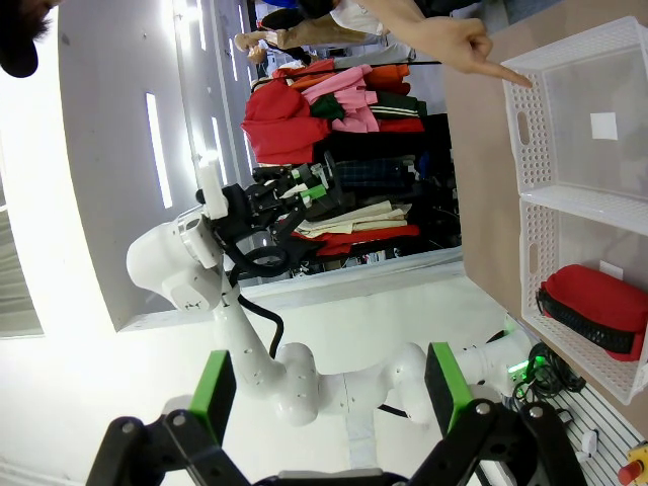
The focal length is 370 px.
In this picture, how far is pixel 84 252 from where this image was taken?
1.792 meters

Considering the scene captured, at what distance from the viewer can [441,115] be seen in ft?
6.056

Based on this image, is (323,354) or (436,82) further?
(436,82)

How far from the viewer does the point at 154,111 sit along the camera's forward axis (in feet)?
9.391

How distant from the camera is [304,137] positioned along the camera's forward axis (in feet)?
5.441

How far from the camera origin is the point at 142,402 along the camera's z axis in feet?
6.648

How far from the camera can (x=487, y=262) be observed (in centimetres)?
84.4

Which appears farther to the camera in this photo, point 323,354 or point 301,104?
point 323,354

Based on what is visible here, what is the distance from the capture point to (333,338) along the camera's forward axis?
6.767ft

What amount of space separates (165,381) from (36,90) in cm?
192.5

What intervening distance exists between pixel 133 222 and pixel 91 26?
1.463 m

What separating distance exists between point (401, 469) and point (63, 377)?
95.12 inches

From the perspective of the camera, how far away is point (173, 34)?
3.385m

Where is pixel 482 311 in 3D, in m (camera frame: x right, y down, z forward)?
(0.961, 0.377, 2.077)

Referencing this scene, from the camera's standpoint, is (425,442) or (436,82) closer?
(425,442)

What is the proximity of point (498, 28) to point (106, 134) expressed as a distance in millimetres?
2560

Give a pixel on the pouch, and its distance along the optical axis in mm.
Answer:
[597, 309], 358 mm

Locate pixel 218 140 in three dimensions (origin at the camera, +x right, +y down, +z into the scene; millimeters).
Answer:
(-1454, -1491, 4717)
